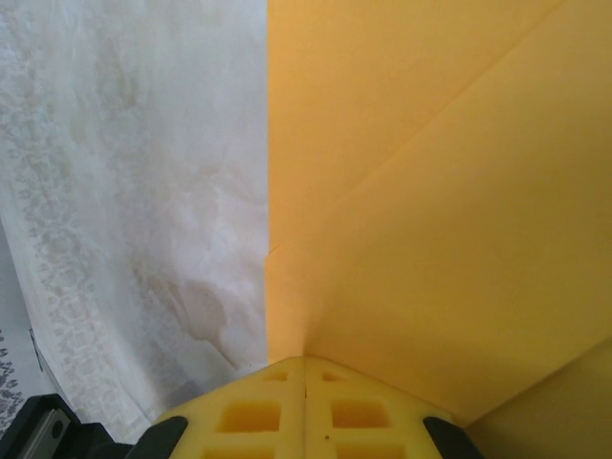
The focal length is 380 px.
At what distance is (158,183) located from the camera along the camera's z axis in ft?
0.423

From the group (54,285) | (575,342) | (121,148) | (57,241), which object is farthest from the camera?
(54,285)

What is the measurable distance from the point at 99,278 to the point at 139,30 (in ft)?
0.488

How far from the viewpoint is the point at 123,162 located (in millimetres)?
146

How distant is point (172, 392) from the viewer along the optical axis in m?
0.174

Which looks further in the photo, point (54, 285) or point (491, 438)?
point (54, 285)

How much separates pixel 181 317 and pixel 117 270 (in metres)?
0.064

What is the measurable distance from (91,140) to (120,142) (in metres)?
0.033

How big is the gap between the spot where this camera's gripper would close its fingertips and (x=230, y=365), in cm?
4.2

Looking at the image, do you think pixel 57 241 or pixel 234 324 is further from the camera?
pixel 57 241

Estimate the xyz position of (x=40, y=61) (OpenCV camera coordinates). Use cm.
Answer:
(-13.7, -8.8, 19.1)

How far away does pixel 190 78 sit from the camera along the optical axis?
0.329ft

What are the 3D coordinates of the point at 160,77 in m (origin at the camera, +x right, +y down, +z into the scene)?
(-0.043, -0.046, 0.111)

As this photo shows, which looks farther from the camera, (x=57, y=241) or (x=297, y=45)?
(x=57, y=241)

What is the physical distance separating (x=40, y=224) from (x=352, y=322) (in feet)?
1.036

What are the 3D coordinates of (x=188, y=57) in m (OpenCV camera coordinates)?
(-0.031, -0.046, 0.098)

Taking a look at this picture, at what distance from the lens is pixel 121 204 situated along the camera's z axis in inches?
6.27

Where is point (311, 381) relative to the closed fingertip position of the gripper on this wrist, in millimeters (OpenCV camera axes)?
(0, -5, -17)

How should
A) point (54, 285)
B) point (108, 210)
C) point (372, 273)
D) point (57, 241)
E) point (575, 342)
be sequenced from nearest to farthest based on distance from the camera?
point (575, 342) < point (372, 273) < point (108, 210) < point (57, 241) < point (54, 285)

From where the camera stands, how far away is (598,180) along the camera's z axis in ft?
0.150

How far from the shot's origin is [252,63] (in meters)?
0.082

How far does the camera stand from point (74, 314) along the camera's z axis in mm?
291

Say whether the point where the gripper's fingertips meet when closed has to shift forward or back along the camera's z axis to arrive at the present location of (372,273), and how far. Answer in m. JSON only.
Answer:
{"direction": "back", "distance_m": 0.021}

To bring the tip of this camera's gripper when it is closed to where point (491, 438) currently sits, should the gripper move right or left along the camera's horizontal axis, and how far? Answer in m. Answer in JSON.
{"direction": "right", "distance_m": 0.032}

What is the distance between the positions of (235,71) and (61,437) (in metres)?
0.143

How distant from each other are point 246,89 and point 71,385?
0.432m

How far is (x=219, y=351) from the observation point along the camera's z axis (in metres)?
0.128
